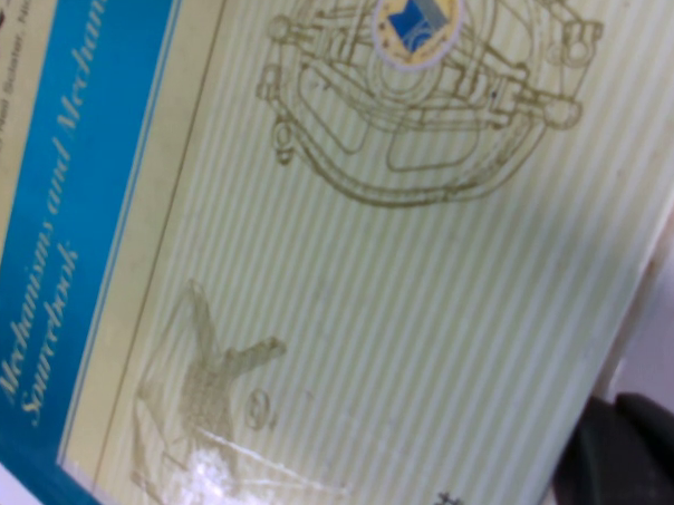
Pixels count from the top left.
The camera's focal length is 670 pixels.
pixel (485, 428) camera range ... 0.11 metres
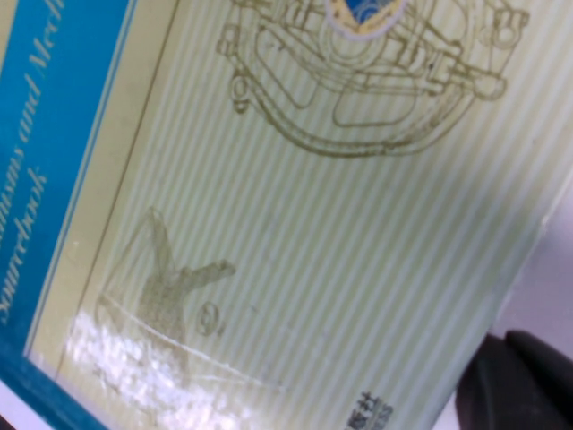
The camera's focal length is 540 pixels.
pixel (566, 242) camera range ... 0.13 metres
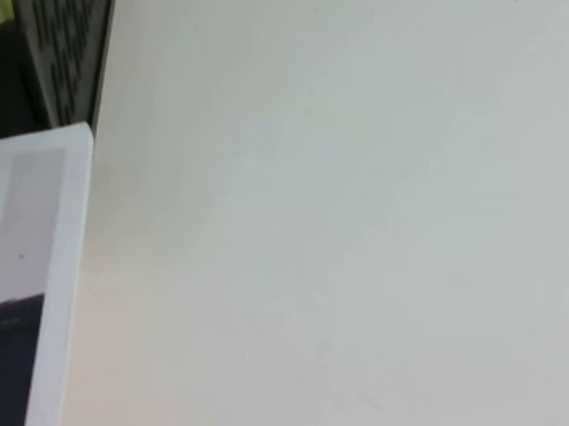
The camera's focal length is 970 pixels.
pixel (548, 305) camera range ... 0.34 metres
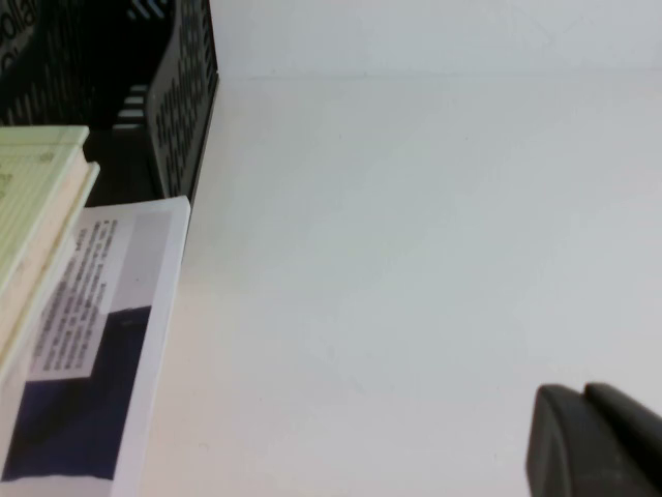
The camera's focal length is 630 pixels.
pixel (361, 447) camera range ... 0.29 metres
